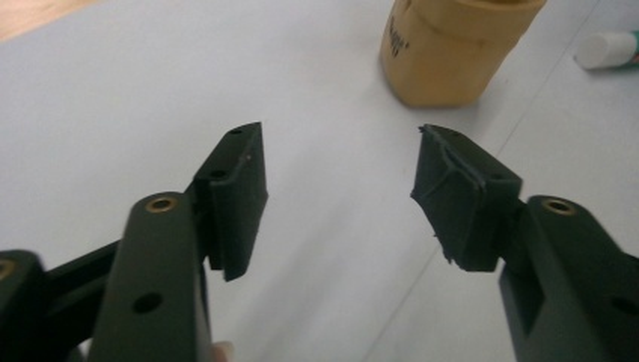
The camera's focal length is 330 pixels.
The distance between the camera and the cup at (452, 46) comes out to 7.0 in.
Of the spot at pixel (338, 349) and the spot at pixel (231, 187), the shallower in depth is the spot at pixel (231, 187).
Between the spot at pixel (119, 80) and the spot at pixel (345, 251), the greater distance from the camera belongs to the spot at pixel (119, 80).
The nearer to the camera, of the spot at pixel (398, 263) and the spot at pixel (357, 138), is the spot at pixel (398, 263).
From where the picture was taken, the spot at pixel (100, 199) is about 6.6 in away.
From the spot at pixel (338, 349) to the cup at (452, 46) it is 6.5 in.
